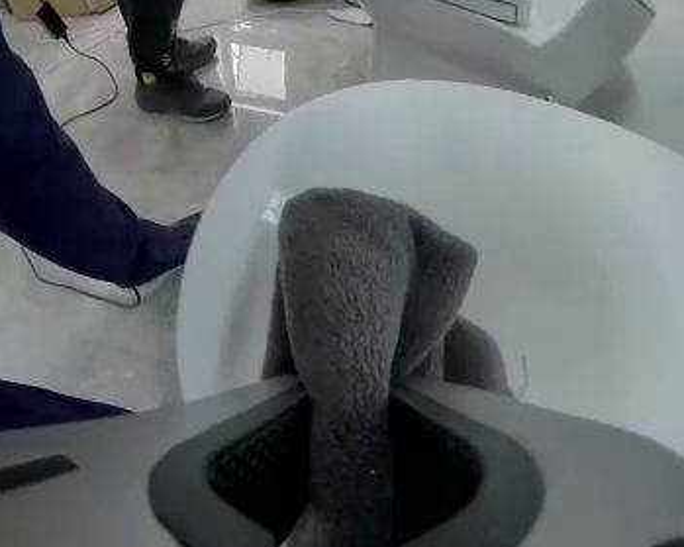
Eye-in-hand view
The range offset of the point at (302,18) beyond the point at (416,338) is 0.870 m.
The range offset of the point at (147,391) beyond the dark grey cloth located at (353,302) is 0.414 m.
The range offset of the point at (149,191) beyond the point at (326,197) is 0.542 m.
